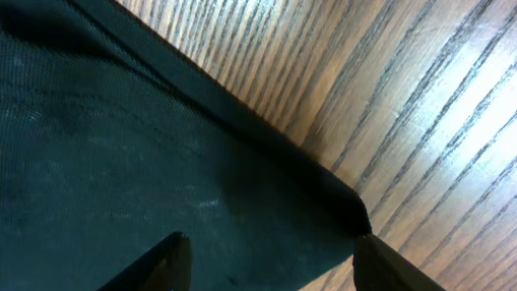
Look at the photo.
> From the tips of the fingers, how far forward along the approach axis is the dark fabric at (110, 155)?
about 1.5 inches
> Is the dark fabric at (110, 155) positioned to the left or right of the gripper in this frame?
left
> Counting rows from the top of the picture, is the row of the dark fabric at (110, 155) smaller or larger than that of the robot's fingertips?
smaller
